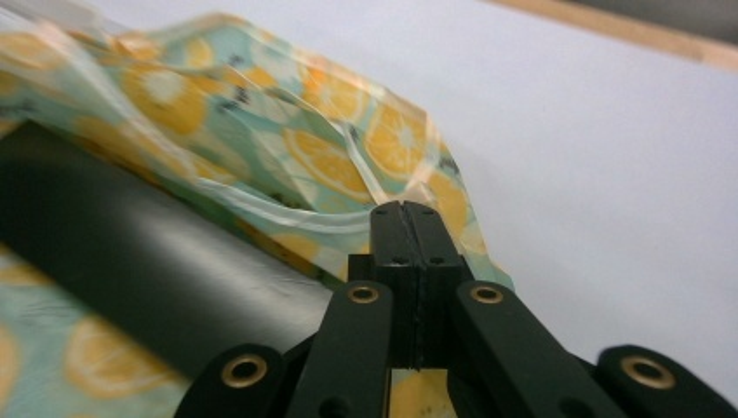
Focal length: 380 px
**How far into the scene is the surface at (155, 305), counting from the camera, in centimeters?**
13 cm

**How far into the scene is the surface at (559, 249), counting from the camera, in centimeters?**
20 cm

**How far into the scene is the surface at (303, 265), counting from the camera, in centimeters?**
13 cm

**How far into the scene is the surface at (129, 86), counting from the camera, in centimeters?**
16 cm

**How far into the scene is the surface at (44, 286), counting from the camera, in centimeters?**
15 cm

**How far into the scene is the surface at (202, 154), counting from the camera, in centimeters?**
17 cm

